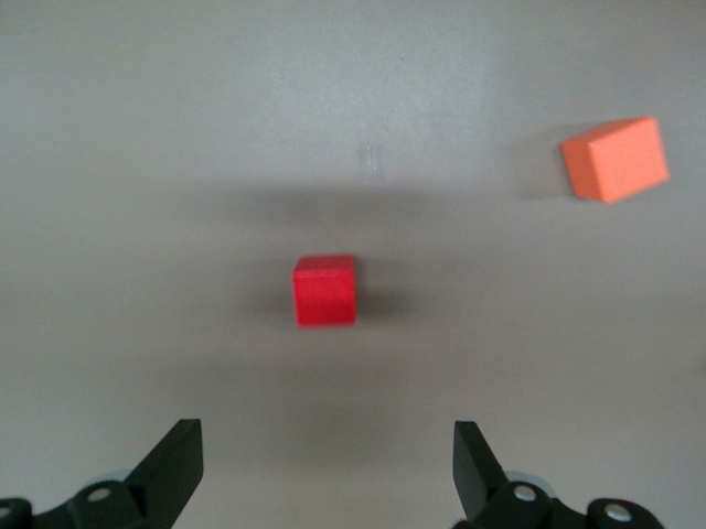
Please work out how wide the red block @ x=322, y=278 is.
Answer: roughly 4.9cm
